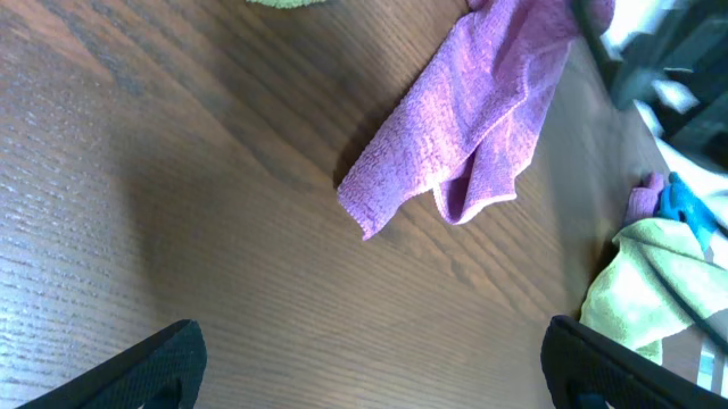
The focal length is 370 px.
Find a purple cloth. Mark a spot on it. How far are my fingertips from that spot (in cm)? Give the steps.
Where the fingertips would meet: pixel (363, 335), depth ≈ 9.5 cm
Purple cloth: pixel (643, 203), depth ≈ 49.9 cm
Forward = object depth - fingertip depth = 49.9 - 9.5 = 40.4 cm
Right of the fingertips ≈ 37.7 cm
Down from the fingertips ≈ -3.6 cm
Straight-line distance = sqrt(forward^2 + right^2 + down^2) = sqrt(40.4^2 + 37.7^2 + (-3.6)^2) = 55.4 cm
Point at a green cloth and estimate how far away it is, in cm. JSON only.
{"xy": [630, 310], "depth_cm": 44.3}
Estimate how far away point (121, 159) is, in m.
0.158
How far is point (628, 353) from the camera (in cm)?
7.1
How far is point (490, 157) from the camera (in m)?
0.271
